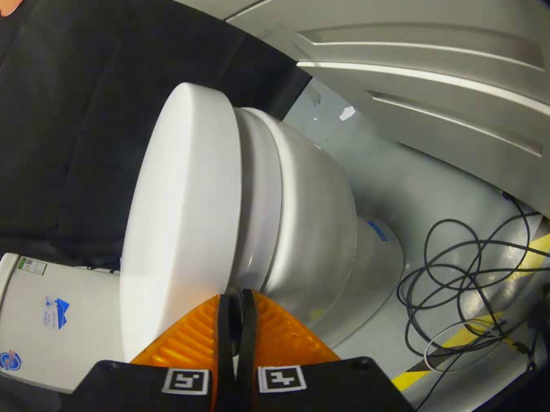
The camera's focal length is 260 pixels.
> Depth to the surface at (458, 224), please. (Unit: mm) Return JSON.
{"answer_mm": 325}
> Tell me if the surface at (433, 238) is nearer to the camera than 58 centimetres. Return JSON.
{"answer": true}
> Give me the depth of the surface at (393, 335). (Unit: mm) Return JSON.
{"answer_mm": 338}
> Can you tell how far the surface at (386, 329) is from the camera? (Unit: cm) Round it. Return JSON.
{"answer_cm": 35}
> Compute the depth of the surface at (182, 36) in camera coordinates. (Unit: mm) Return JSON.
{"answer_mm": 618}
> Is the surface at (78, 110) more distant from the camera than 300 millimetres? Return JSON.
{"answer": true}
